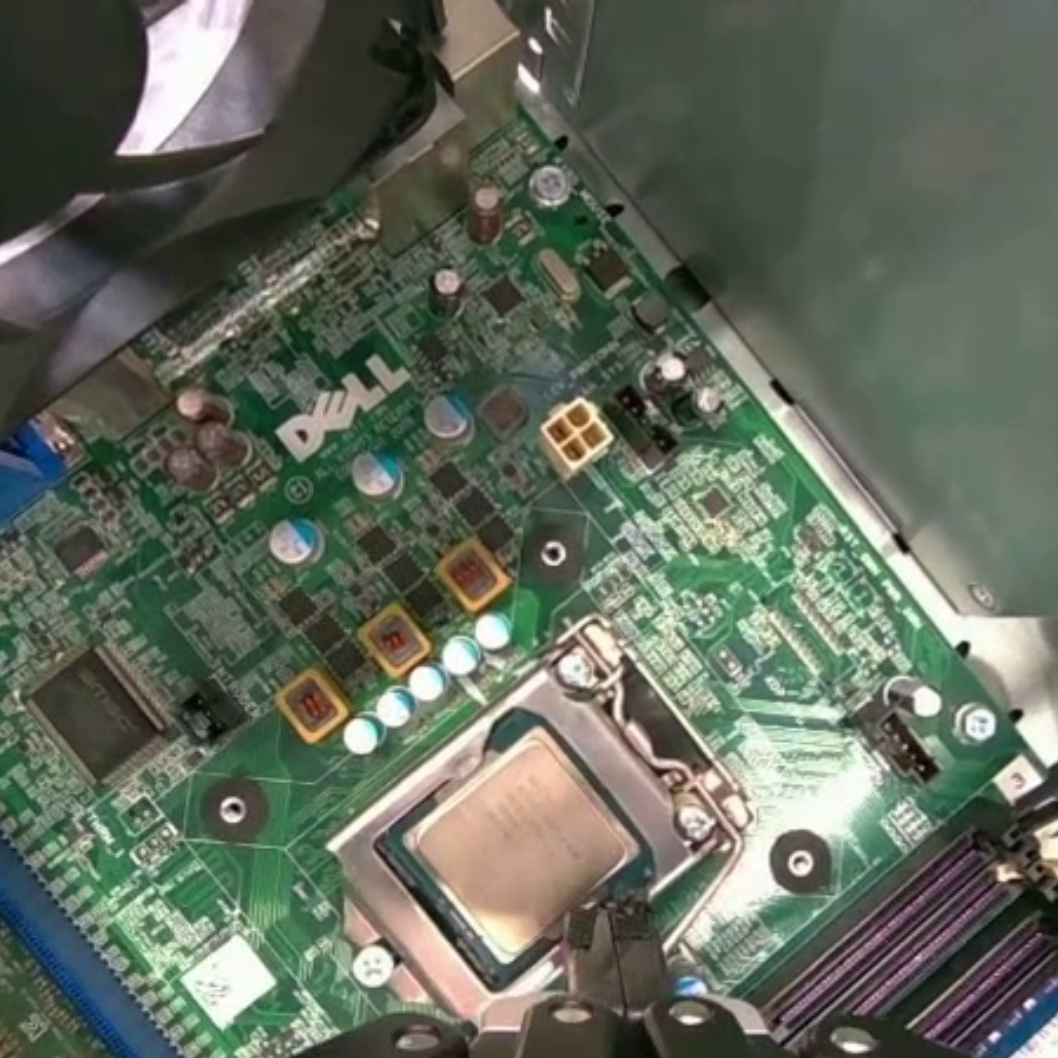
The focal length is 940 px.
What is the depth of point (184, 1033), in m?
0.167
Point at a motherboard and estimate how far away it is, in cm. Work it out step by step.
Position in the image: (453, 623)
Endpoints: (46, 998), (769, 417)
Apparent size = sqrt((769 - 46)**2 + (998 - 417)**2) = 928 px
Real size ~ 16.4 cm
Depth = focal length * real size / apparent size = 940 * 16.4 / 928 = 16.6 cm
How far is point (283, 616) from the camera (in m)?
0.173
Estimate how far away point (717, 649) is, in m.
0.179
